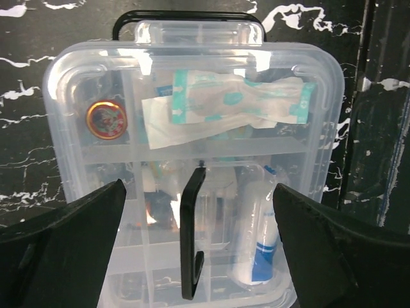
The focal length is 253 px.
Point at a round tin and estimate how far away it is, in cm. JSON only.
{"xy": [105, 119], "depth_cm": 15.0}
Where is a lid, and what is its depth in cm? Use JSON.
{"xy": [301, 84], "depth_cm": 15.1}
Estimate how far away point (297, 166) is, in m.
0.176
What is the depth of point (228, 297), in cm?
21.2
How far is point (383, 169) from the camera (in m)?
0.346
